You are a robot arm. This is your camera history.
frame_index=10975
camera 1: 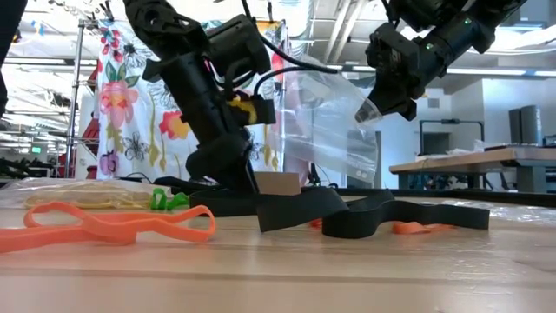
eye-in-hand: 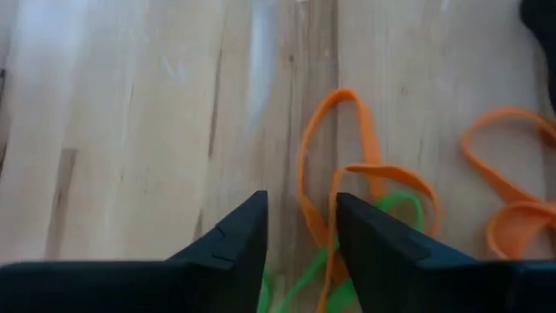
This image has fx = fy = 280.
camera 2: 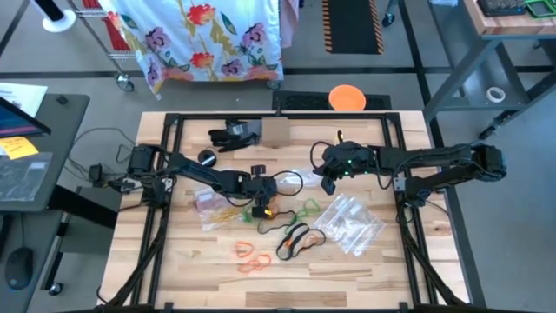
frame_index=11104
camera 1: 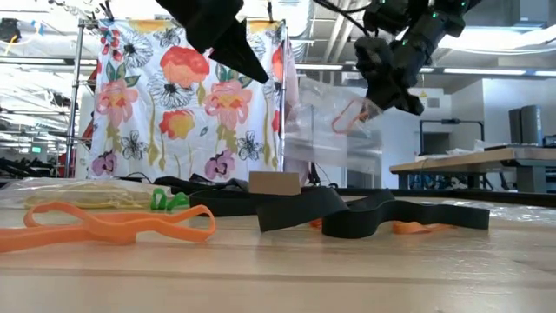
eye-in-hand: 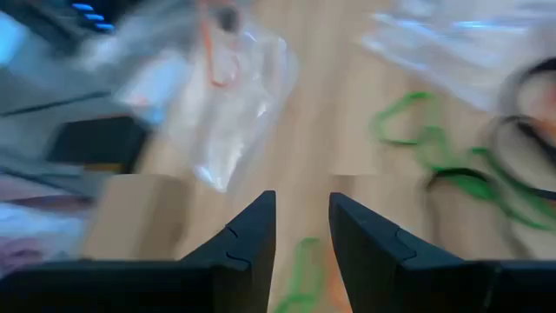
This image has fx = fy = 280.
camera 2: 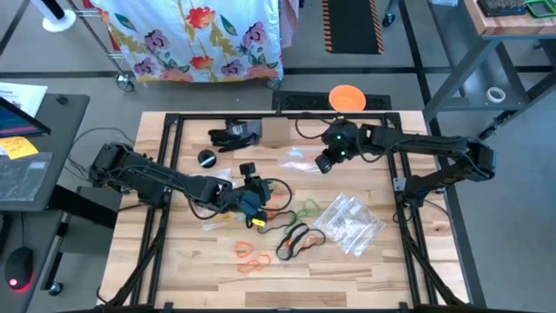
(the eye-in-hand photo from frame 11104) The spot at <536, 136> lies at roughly 9in from the camera.
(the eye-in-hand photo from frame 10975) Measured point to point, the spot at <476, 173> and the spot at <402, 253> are 2in apart.
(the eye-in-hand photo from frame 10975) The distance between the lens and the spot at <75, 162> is 6in.
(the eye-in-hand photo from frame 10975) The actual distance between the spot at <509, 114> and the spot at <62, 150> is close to 8in.
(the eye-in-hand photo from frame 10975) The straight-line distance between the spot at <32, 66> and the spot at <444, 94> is 9in.
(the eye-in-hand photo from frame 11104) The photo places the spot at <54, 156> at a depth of 96in.
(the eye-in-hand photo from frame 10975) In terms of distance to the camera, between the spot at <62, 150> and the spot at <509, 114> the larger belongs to the spot at <62, 150>.
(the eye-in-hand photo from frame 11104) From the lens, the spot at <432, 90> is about 11in away.
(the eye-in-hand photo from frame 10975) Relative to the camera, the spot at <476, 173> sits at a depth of 4in.
